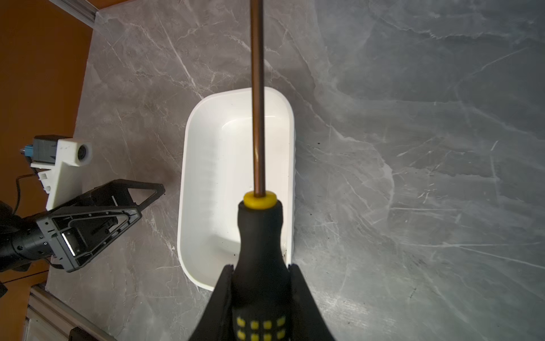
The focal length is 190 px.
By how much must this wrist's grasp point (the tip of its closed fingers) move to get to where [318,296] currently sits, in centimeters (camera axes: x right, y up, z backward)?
(6.9, -11.4, -16.2)

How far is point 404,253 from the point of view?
0.227 m

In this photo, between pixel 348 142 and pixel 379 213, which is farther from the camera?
pixel 348 142

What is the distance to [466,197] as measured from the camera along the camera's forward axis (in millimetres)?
213

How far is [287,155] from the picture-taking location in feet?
0.955

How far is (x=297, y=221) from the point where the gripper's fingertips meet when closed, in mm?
187

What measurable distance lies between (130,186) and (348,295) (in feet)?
1.186

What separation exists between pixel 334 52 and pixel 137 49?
0.451m

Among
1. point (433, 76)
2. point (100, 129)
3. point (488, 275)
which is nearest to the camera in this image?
point (488, 275)

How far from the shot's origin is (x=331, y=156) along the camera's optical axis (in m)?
0.267

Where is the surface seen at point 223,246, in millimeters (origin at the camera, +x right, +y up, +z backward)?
(-71, -123, -310)

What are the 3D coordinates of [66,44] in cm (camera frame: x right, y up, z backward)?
(-55.0, 31.0, -52.1)

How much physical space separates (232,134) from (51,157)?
0.231 metres

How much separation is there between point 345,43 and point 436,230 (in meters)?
0.257

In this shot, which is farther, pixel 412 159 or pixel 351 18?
pixel 351 18

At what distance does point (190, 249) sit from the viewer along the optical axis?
28.1 centimetres

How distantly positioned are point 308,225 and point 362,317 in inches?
4.68

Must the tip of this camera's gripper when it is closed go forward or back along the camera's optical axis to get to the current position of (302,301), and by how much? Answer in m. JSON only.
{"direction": "back", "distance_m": 0.025}

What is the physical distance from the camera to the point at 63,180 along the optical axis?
0.245 m

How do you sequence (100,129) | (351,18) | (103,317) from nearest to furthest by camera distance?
(351,18) < (103,317) < (100,129)

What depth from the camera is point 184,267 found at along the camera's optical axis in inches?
10.30

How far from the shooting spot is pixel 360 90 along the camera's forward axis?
0.264 m

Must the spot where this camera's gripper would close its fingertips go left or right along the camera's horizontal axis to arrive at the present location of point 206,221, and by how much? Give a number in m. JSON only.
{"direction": "left", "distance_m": 0.098}

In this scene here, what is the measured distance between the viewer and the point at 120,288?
39.1 cm

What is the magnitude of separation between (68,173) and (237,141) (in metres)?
0.227

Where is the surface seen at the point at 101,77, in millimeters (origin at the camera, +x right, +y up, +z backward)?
(-429, 213, -493)

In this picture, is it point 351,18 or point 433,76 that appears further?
point 351,18
